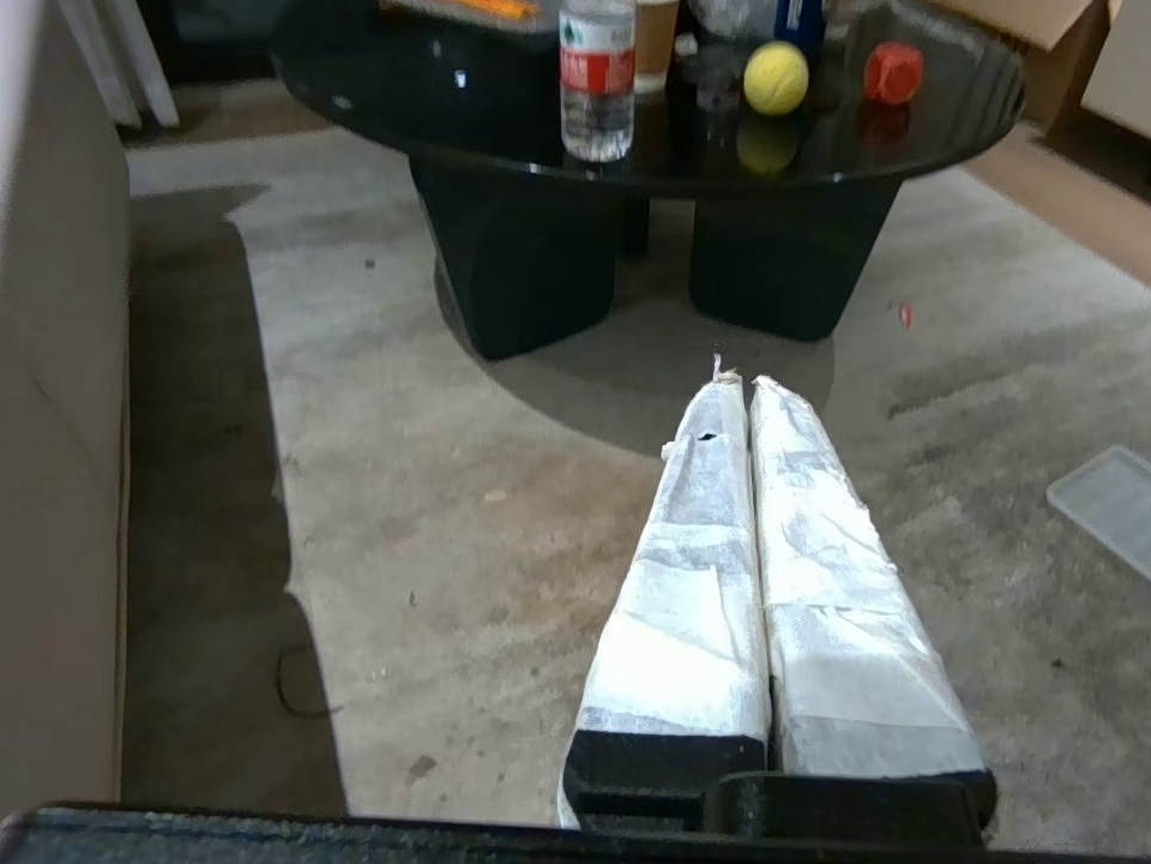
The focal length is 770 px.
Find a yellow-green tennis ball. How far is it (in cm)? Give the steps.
Pixel: (779, 67)
Opposite edges: (743, 79), (808, 79)
Apparent size = 808 - 743 = 65 px
True size: about 6.5 cm
Depth = focal length * true size / apparent size = 770 * 6.5 / 65 = 77.0 cm
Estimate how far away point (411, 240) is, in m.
1.395
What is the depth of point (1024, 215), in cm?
165.3
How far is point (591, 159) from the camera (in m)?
0.704
